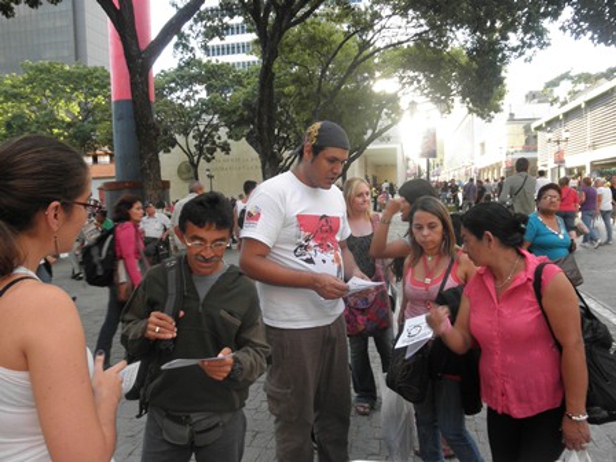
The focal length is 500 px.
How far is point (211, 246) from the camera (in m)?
1.646
